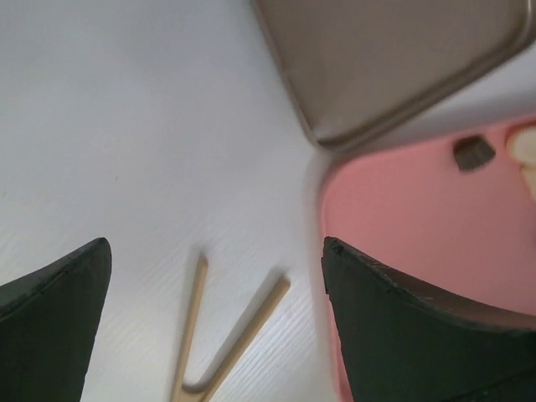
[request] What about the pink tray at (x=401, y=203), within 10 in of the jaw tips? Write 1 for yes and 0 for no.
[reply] 1
